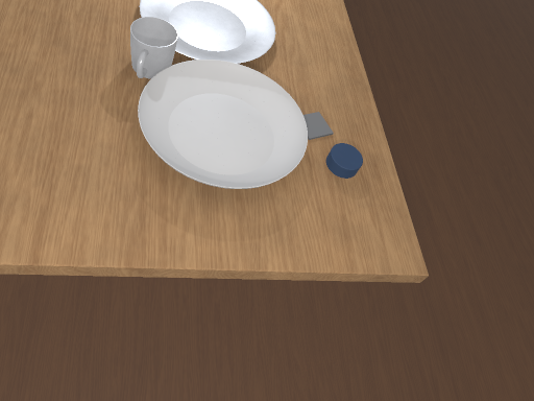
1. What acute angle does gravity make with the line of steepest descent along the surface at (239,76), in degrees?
53
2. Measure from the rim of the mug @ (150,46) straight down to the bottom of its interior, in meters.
0.064
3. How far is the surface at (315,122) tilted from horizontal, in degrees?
0
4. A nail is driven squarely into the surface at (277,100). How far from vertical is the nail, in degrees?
36
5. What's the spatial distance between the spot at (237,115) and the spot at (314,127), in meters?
0.138
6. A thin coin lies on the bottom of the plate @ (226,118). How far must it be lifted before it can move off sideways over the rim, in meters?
0.033
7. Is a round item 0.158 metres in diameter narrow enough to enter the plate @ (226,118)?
yep
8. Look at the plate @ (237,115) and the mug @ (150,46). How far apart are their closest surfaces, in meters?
0.009
